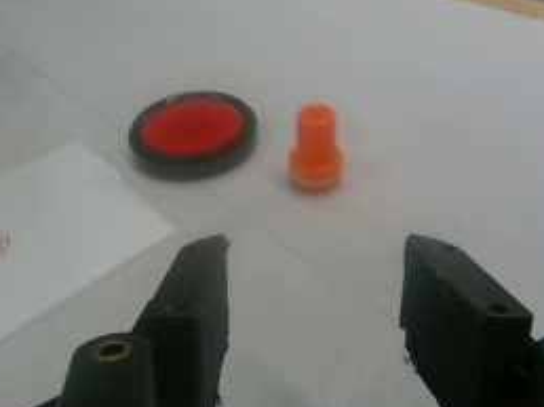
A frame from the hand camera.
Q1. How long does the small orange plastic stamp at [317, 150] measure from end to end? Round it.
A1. 4 centimeters.

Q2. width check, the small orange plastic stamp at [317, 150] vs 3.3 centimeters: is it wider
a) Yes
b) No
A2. b

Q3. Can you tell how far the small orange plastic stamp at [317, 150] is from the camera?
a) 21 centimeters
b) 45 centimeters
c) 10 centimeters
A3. a

